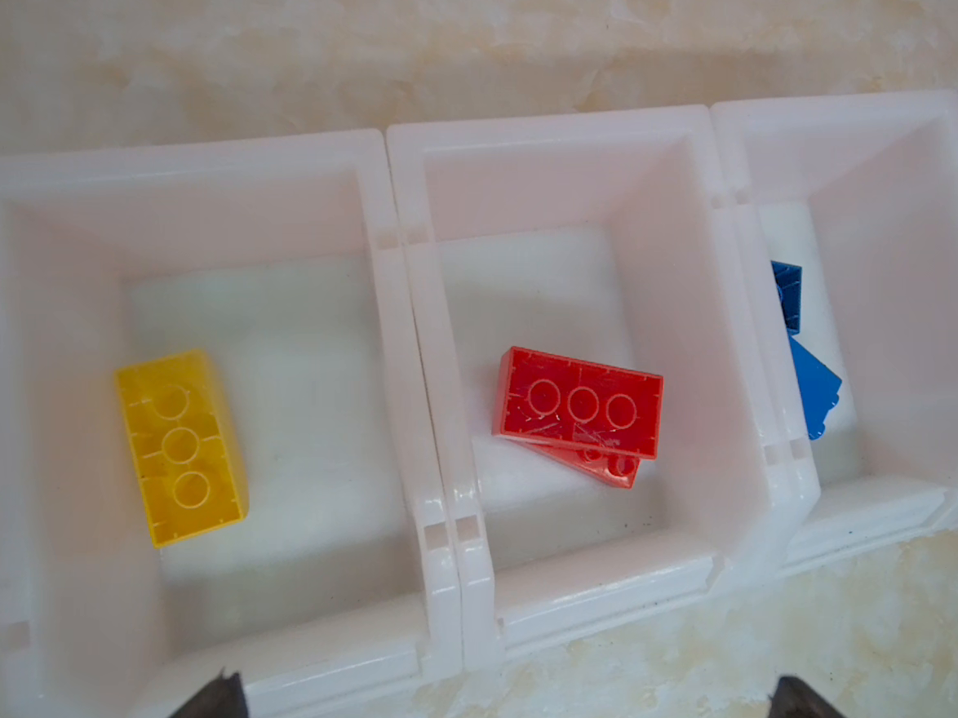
the yellow lego at <171, 398> camera distance = 20.7 cm
the red lego at <569, 402> distance from lens = 21.3 cm
the yellow lego at <171, 398> size along longest axis = 6.3 cm
length (the red lego at <569, 402>) = 6.5 cm
